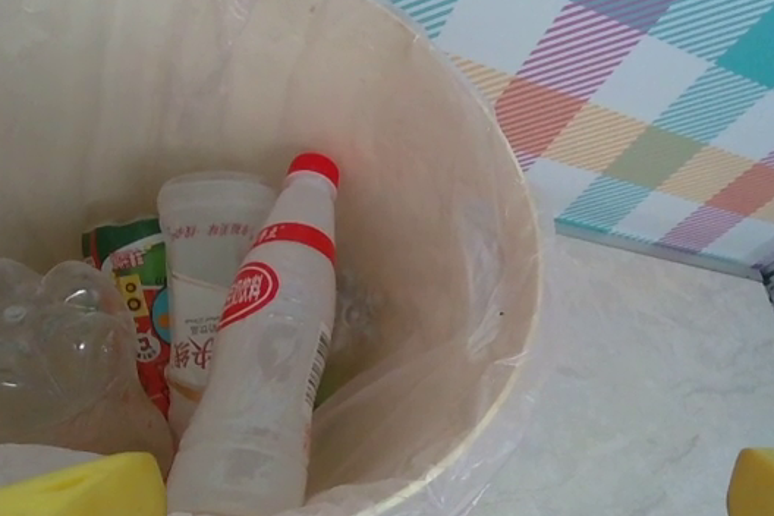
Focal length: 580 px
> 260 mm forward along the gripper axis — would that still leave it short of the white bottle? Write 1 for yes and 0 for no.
0
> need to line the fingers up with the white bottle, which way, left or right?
left
